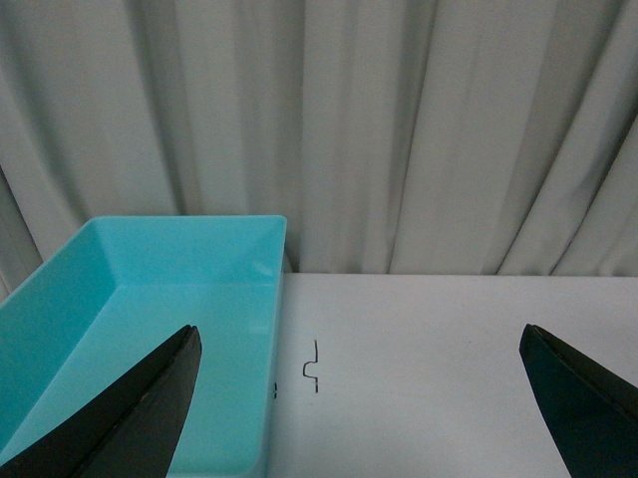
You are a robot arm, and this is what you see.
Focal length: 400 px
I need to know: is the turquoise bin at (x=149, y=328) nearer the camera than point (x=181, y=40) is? Nope.
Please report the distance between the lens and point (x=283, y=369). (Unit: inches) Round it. 16 in.
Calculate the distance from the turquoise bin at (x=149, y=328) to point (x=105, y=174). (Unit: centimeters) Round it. 19 cm.
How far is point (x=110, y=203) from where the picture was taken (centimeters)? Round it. 50 cm.
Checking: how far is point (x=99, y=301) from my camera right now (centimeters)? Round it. 49 cm.
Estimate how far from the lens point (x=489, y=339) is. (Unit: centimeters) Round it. 46 cm.
